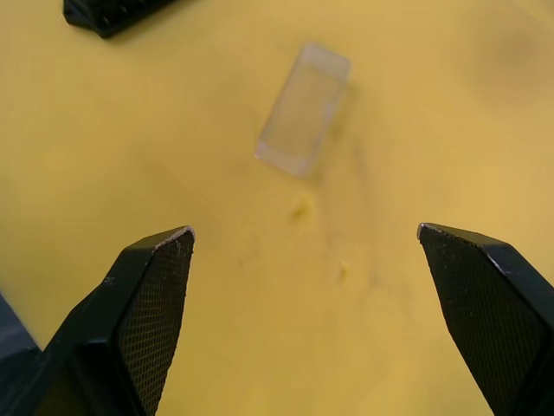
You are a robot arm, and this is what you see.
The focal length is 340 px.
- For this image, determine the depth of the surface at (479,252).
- 7.3 cm
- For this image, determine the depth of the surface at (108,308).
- 6.0 cm
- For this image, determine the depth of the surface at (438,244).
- 9.3 cm
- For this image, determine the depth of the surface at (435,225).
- 9.9 cm
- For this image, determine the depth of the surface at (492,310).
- 6.9 cm
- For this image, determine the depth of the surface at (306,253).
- 21.3 cm
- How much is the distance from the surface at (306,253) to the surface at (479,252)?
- 14.3 cm
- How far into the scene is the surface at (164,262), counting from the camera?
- 7.8 cm
